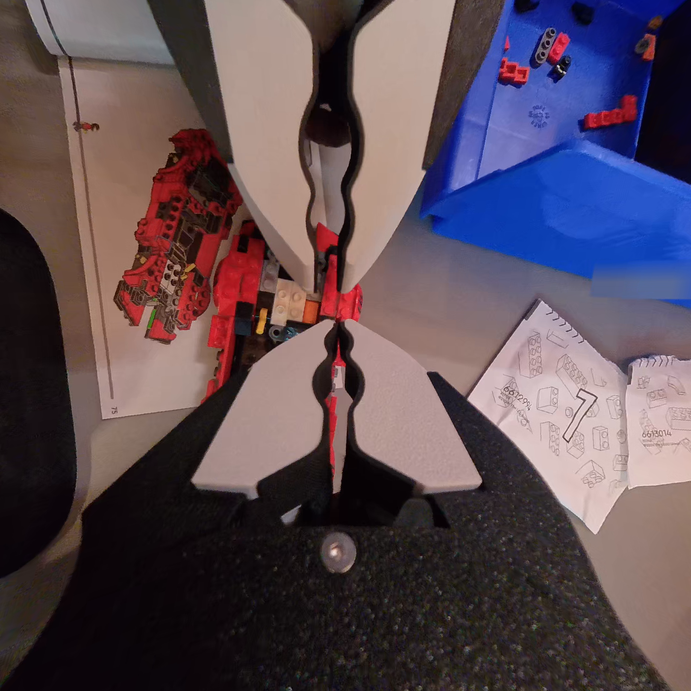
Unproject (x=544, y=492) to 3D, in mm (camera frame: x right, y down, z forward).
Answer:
(41, 30, 63)

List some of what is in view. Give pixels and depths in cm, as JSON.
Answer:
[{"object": "blue bin", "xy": [568, 201], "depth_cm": 11.5}]

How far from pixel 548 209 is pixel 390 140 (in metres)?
0.08

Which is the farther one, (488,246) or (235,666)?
(488,246)

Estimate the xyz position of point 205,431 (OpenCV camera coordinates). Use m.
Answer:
(-0.035, 0.021, 0.075)

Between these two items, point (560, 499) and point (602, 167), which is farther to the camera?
point (560, 499)

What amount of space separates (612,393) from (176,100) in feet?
1.06

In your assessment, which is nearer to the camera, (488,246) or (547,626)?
(547,626)

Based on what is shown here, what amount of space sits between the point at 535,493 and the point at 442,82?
111mm

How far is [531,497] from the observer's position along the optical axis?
6.2 centimetres

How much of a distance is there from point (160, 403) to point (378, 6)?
18.1 centimetres

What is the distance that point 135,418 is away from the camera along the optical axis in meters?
0.16

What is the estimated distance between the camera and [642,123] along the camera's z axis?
0.21m

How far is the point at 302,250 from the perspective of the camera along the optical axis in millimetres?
113

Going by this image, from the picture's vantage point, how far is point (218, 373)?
14.4cm

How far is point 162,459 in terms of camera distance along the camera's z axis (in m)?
0.07

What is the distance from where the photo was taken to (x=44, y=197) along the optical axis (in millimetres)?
150

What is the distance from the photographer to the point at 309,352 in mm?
103
